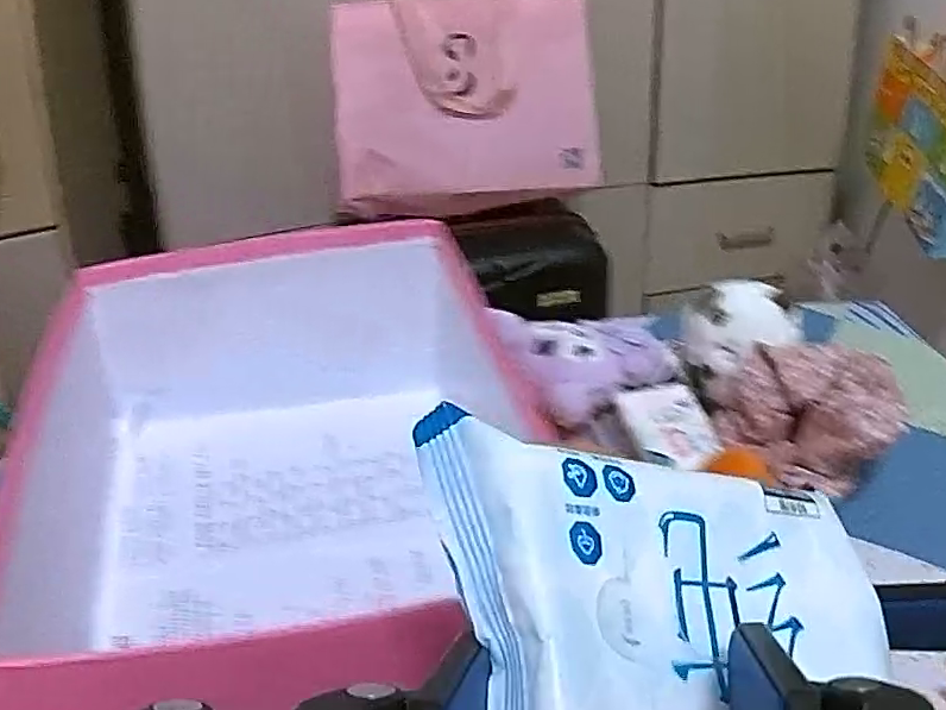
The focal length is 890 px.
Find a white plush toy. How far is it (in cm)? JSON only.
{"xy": [737, 318], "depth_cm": 47.9}
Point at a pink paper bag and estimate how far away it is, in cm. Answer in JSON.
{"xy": [466, 102], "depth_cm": 97.4}
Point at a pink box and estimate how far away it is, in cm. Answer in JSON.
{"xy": [209, 516], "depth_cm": 41.2}
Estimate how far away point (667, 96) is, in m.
1.190
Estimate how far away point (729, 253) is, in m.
1.387
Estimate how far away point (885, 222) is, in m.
1.299
